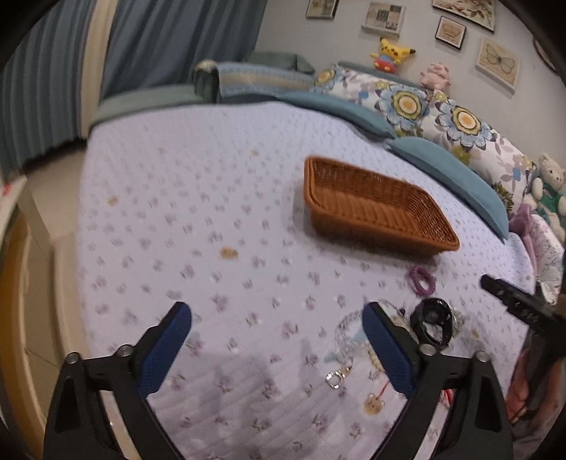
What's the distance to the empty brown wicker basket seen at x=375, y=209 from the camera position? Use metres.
0.390 metres.
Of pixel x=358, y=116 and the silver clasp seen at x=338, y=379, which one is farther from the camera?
Pixel x=358, y=116.
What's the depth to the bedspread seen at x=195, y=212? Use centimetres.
29.1 centimetres.
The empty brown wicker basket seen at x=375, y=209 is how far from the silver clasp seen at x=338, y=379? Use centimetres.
32.1 centimetres.
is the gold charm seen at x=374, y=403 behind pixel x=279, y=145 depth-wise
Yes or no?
No.
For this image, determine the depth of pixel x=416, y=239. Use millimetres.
269 millimetres.
